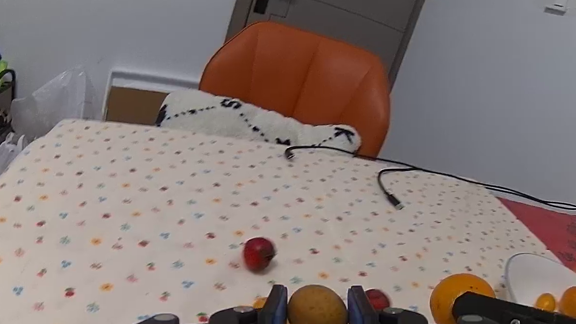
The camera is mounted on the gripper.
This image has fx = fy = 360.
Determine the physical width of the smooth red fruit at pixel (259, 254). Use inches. approximately 0.9 inches
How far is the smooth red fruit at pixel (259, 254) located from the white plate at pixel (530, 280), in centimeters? approximately 28.8 centimeters
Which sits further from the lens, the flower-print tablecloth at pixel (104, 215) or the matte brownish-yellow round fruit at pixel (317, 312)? the flower-print tablecloth
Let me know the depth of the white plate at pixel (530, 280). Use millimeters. approximately 340 millimeters
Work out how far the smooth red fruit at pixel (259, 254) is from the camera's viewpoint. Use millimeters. approximately 258 millimeters
